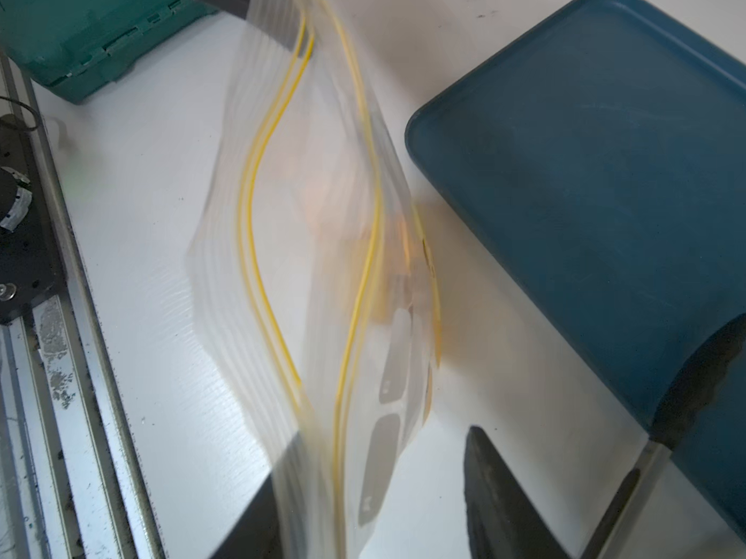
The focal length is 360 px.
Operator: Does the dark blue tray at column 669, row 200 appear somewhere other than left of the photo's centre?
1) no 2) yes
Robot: 2
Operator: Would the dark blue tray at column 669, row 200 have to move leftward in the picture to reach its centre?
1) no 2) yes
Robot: 2
